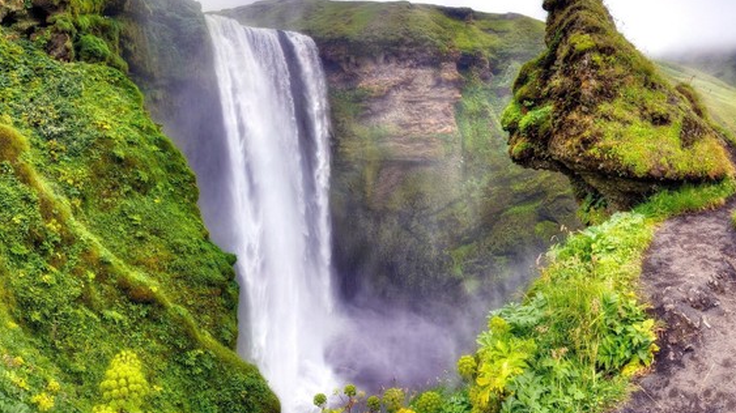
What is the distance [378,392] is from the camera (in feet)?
92.7

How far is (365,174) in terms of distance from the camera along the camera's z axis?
1545 inches

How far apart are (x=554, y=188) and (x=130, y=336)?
32822 mm

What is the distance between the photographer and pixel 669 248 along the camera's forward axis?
744 centimetres

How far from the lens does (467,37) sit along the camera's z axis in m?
46.7

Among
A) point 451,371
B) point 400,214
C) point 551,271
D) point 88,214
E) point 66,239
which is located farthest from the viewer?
point 400,214

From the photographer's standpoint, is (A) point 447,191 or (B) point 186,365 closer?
(B) point 186,365

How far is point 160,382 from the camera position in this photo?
998 cm

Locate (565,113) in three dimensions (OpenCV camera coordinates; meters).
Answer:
(4.51, -2.13, 11.43)

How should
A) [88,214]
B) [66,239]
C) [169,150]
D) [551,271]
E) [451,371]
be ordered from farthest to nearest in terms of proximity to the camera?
[451,371] → [169,150] → [88,214] → [66,239] → [551,271]

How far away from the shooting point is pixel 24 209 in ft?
30.5

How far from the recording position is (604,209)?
1088 centimetres

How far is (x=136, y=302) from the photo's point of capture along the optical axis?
10.6m

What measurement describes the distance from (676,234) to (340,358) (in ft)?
82.6

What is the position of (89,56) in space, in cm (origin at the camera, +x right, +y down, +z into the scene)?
(-807, -436, 1513)

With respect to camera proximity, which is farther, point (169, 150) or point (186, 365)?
point (169, 150)

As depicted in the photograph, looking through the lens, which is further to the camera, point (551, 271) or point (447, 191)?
point (447, 191)

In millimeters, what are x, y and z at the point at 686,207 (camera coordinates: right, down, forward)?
(5736, 10, 8920)

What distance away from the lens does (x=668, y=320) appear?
5637 mm

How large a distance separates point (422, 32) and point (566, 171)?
114 feet

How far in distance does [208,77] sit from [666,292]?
2483 centimetres

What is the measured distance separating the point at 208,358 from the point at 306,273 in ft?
68.2

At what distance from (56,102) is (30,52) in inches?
77.5
